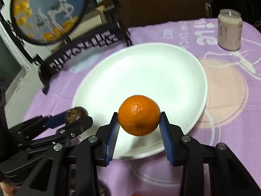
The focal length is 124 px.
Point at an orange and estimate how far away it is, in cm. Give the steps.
Pixel: (139, 114)
Edges: (119, 107), (158, 124)
Apparent span = √((158 - 119)² + (124 - 107)²) = 43 px
Physical span ≈ 4.1 cm
Depth = focal length × physical span / apparent span = 124 × 4.1 / 43 = 11.8 cm
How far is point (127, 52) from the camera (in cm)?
30.1
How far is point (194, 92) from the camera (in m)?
0.181
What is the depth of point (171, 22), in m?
0.407
